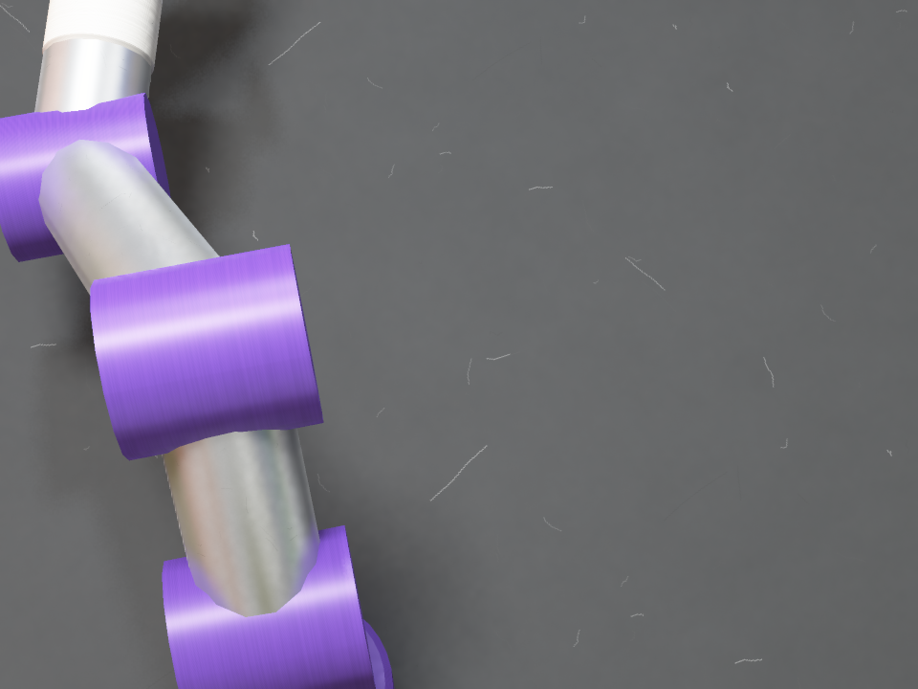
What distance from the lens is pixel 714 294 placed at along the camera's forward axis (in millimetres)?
1032

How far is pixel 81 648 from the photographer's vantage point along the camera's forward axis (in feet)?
3.084

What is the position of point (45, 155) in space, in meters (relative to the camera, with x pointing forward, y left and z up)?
(0.887, 0.221, 0.101)

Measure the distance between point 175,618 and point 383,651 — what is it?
0.606 feet

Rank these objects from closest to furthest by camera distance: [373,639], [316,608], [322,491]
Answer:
1. [316,608]
2. [373,639]
3. [322,491]

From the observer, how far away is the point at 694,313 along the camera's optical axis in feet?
3.369

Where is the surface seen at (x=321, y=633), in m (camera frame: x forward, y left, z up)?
(0.749, 0.062, -0.130)

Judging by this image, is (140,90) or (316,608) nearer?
(316,608)

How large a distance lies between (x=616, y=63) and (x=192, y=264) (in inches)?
18.47

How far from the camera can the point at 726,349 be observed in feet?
3.333

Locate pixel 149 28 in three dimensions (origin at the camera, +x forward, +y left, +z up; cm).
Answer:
(94.3, 17.6, 18.0)

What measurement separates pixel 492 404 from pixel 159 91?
31.5cm

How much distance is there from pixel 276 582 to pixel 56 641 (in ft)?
0.831

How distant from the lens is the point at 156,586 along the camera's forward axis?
95.5 centimetres

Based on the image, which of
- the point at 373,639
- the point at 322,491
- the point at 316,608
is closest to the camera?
the point at 316,608

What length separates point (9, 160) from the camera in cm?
88.5

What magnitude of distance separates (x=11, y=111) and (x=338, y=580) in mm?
491

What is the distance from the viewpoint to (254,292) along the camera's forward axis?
697 millimetres

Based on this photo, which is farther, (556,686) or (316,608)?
(556,686)

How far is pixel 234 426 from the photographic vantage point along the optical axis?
27.92 inches

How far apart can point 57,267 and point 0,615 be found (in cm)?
22.5

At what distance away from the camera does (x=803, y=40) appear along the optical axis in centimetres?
111.3
